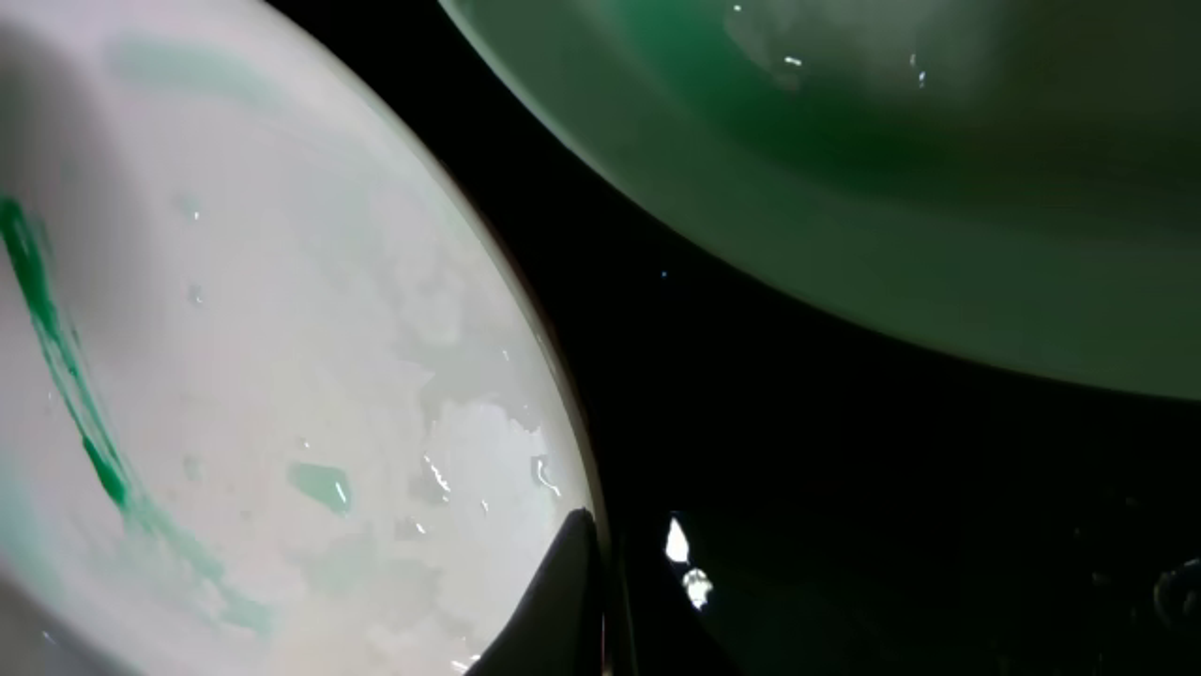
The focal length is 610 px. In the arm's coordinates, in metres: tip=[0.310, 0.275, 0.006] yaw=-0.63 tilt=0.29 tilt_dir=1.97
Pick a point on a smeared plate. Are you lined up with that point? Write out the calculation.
Smeared plate: pixel (282, 338)
Going straight down, the gripper lands at: (616, 505)
Offset right in the picture ≈ -0.069 m
Offset up in the picture ≈ 0.025 m
Picture right, in the arm's axes = (cos(yaw), sin(yaw)) = (cos(-0.63), sin(-0.63)) = (0.808, -0.589)
Picture up, in the arm's axes = (-sin(yaw), cos(yaw)) = (0.589, 0.808)
Move = offset right · picture right + offset up · picture up = -0.069 · (0.808, -0.589) + 0.025 · (0.589, 0.808) = (-0.041, 0.061) m
Goal = tip + move = (0.310, 0.275) + (-0.041, 0.061) = (0.269, 0.336) m
Length of the move = √((-0.041)² + 0.061²) = 0.073 m
Lined up (within 0.02 m)? 0.073 ≥ 0.02, so no
